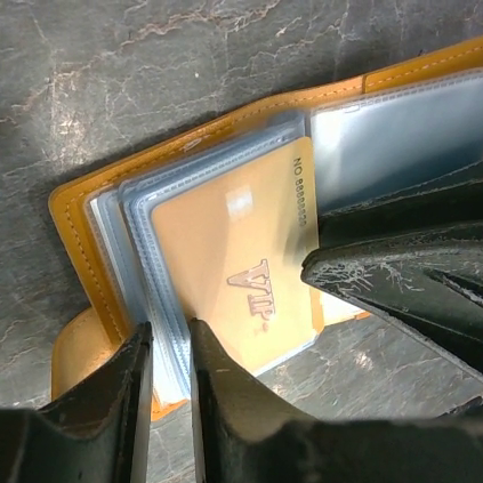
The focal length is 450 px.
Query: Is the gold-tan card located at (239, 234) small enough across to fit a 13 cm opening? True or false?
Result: true
